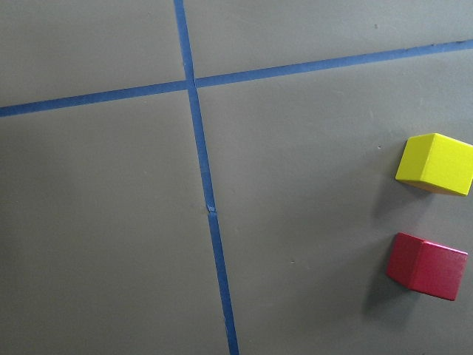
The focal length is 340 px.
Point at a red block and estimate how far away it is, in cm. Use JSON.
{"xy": [427, 266], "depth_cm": 32.4}
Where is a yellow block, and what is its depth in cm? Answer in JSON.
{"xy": [436, 164], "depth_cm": 32.2}
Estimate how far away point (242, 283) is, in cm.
36.5
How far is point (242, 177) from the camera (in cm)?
36.2
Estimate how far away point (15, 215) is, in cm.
35.0
